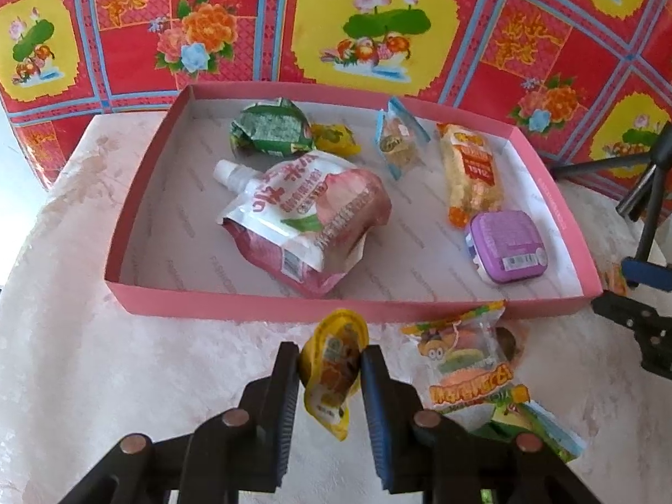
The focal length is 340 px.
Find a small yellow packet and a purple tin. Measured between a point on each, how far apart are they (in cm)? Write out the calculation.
Small yellow packet: at (332, 370), depth: about 10.8 cm
Purple tin: at (505, 247), depth: about 18.4 cm
Difference in the image plane: about 11.6 cm
Depth difference = 18.4 - 10.8 = 7.6 cm
Total distance = sqrt(difference in the image plane^2 + depth difference^2) = sqrt(11.6^2 + 7.6^2) = 13.9 cm
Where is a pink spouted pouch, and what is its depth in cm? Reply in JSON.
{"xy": [307, 216], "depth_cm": 15.6}
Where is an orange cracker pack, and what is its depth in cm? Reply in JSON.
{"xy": [469, 174], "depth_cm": 21.2}
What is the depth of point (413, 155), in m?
0.237
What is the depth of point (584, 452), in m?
0.138
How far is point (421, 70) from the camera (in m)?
0.219
